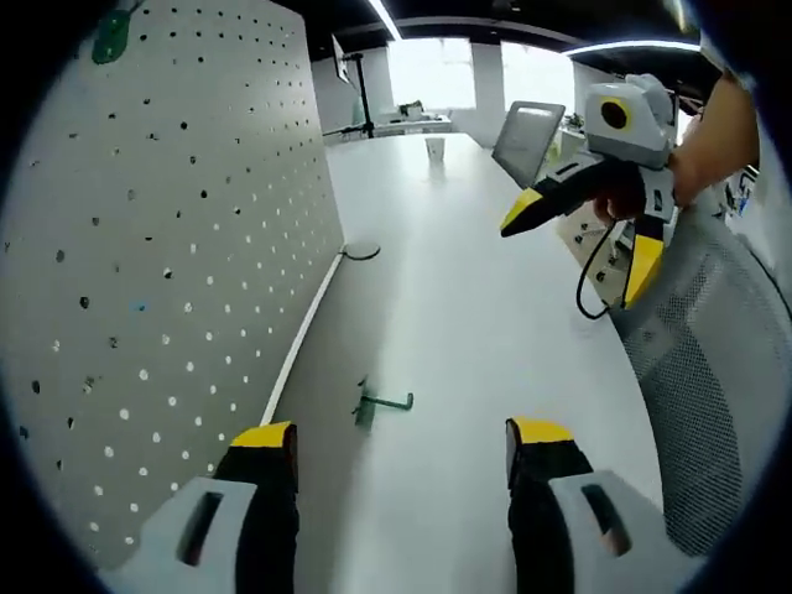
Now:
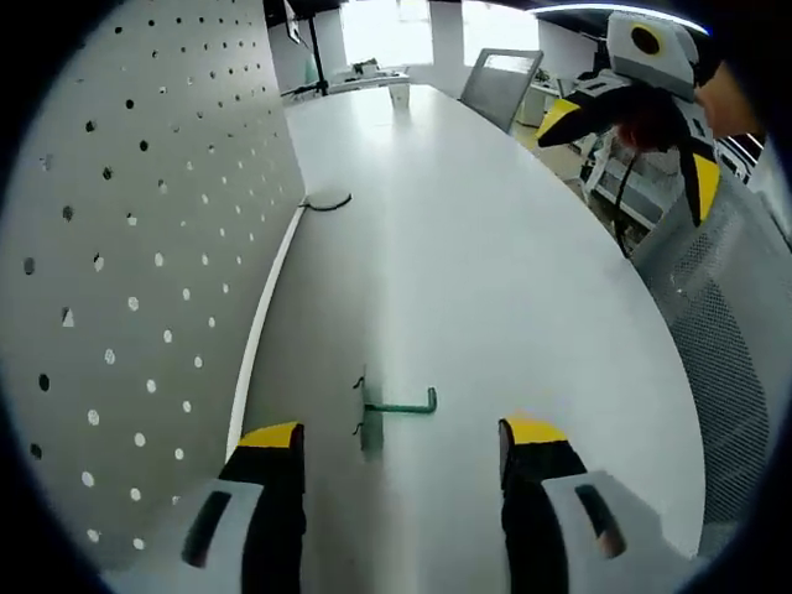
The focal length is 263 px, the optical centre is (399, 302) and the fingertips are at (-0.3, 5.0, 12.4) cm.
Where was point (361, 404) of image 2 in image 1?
[360, 396]
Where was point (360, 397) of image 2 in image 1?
[361, 391]
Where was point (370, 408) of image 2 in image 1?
[366, 399]
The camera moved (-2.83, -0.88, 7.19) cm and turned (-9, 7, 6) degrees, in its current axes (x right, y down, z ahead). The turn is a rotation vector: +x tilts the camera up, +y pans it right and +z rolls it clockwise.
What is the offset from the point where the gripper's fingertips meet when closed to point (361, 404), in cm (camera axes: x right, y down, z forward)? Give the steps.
Same point in image 1: (360, 396)
Lens distortion: small
Corrected for the turn = (360, 396) rotated by (9, -7, -6) degrees = (337, 358)
Disparity in y = 358 - 404 = -46 px
Pixels from centre = 358 - 302 = 56 px
Depth = (focal length · move down - pixels from centre · move ahead) / disparity = (263 · (-0.88) - 56 · 7.19) / (-46) = (-231.44 - 402.64) / (-46) = -634.08 / (-46) = 13.8 cm
Right of the camera ≈ -2.1 cm
Down from the camera ≈ 5.7 cm
From the fingertips = (right, down, depth) - fingertips = (-2.1, 5.7, 13.8) - (-0.3, 5.0, 12.4) = (-1.8, 0.7, 1.4) cm
Between the fingers? maybe
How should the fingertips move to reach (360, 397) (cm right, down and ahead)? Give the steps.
Same point in image 1: (361, 391)
Lens distortion: small
Corrected for the turn = (361, 391) rotated by (9, -7, -6) degrees = (337, 353)
Disparity in y = 353 - 397 = -44 px
Pixels from centre = 353 - 302 = 51 px
Depth = (focal length · move down - pixels from centre · move ahead) / disparity = (263 · (-0.88) - 51 · 7.19) / (-44) = (-231.44 - 366.69) / (-44) = -598.13 / (-44) = 13.6 cm
Right of the camera ≈ -2.1 cm
Down from the camera ≈ 5.2 cm
From the fingertips = (right, down, depth) - fingertips = (-2.1, 5.2, 13.6) - (-0.3, 5.0, 12.4) = (-1.8, 0.2, 1.2) cm
Between the fingers? maybe
